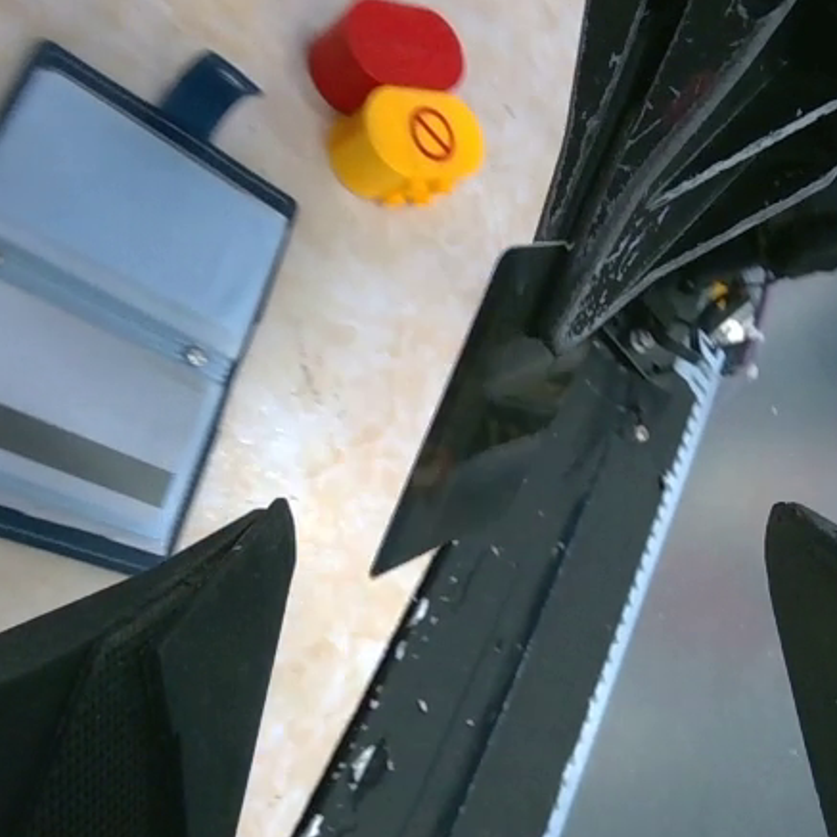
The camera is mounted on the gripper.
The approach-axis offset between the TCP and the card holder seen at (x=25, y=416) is 8 cm.
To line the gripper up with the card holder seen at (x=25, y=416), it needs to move 15 cm left.
